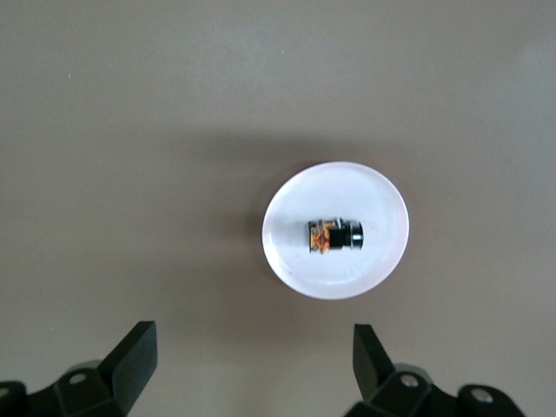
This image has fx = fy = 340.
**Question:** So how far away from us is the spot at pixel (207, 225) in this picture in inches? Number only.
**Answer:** 17.2

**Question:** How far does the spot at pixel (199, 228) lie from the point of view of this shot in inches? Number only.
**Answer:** 17.2

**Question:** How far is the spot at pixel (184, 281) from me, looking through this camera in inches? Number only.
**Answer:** 18.1

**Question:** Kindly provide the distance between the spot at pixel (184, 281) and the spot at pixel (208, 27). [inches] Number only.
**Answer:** 12.5

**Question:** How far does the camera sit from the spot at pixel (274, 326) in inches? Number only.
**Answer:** 19.1

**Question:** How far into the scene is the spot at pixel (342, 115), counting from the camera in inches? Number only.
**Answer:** 15.6

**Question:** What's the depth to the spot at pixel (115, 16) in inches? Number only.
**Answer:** 14.2

